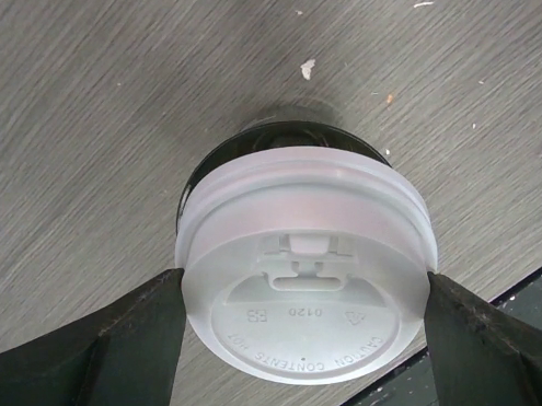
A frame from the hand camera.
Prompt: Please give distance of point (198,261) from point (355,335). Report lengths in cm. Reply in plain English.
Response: The 3D distance between point (198,261) and point (355,335) comes to 5.3 centimetres.

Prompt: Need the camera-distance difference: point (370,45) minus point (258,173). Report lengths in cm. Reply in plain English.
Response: The depth offset of point (370,45) relative to point (258,173) is 11.7 centimetres.

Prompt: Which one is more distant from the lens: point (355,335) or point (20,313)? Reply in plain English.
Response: Of the two, point (355,335) and point (20,313), the farther is point (20,313).

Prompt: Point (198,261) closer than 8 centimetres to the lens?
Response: Nope.

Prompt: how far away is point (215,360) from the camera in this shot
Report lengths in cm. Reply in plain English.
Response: The z-distance from the camera to point (215,360) is 32.2 centimetres.

